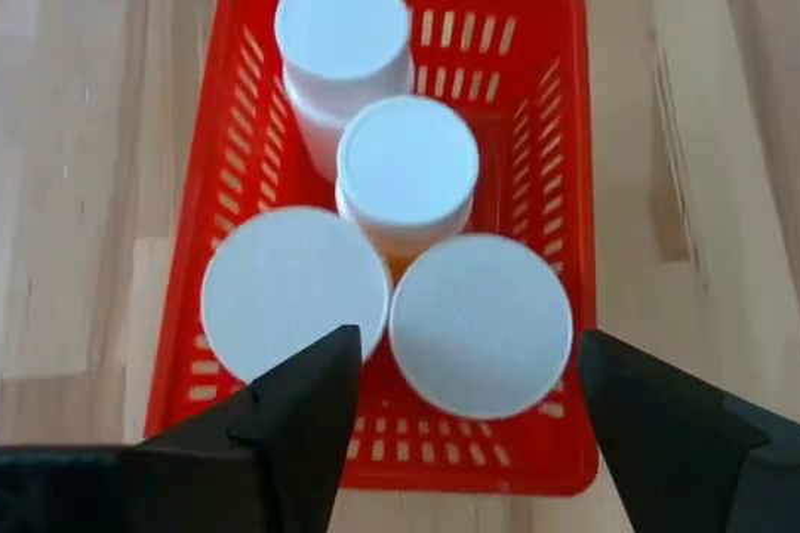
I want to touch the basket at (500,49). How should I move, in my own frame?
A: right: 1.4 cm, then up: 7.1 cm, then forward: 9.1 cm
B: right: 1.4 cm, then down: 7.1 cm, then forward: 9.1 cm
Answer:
A
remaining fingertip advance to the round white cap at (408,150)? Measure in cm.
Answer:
2.6 cm
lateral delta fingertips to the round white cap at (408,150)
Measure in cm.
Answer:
left: 1.6 cm
